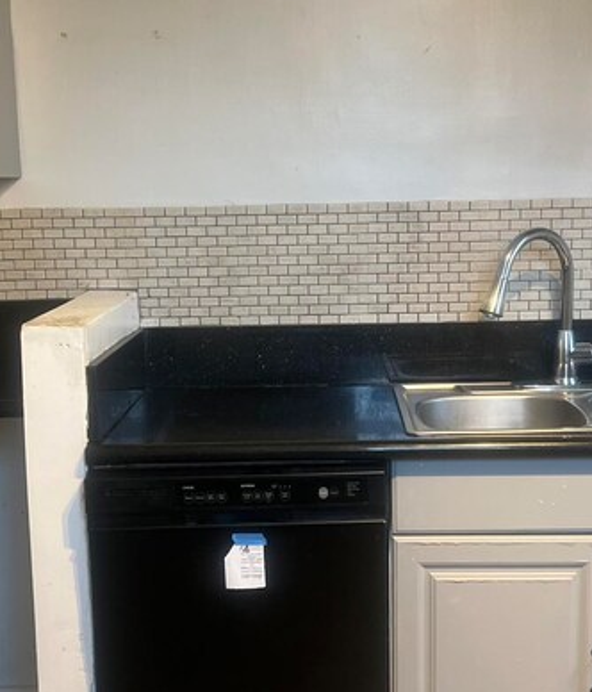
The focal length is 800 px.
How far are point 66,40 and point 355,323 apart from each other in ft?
3.59

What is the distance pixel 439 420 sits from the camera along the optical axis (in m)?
2.07

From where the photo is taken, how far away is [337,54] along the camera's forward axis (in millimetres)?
2078

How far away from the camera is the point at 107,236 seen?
85.6 inches

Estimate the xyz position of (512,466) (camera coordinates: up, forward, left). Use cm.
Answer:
(-25, 170, -46)

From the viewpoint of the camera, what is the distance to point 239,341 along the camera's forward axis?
85.9 inches

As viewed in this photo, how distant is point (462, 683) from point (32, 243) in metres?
1.53

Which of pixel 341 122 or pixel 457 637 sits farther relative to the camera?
pixel 341 122

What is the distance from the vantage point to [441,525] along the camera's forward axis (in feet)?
5.68

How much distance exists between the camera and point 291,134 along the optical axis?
83.7 inches

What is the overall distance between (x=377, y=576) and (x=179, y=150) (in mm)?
1200

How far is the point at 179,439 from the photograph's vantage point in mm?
1730

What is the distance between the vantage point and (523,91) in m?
2.09

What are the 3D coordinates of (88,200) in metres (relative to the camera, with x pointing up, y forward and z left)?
(0.40, 2.16, 0.57)

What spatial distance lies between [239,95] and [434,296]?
0.77 metres

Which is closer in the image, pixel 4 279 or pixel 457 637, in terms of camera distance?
pixel 457 637

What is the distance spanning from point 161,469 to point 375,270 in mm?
849

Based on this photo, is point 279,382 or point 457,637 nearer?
point 457,637

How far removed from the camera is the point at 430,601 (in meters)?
1.76

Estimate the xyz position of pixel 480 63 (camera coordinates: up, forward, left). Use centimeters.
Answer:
(77, 208, -50)

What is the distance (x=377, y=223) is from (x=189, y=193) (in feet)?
1.71
